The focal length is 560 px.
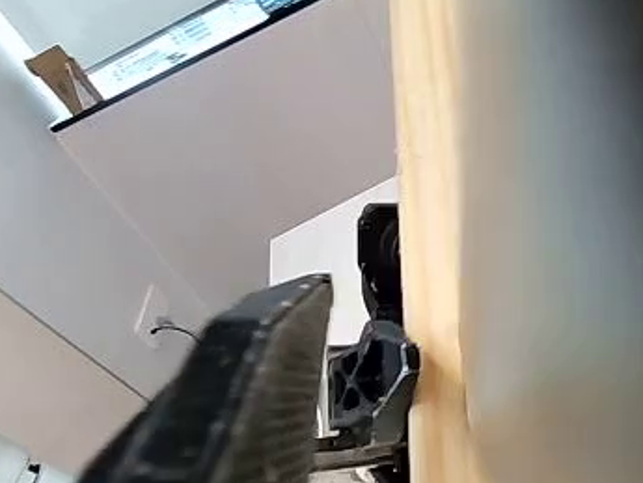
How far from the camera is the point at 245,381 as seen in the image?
0.228 feet

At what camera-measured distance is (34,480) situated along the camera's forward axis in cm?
32.1

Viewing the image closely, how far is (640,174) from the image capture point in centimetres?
6.1

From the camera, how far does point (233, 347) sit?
0.074m

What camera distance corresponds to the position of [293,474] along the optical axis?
7.6 cm

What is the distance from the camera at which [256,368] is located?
7.2cm

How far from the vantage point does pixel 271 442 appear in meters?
0.070

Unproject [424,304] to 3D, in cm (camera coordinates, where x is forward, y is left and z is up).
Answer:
(11.6, -2.1, -1.3)

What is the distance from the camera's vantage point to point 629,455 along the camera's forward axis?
2.20 inches

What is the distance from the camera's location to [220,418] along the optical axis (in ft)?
0.211
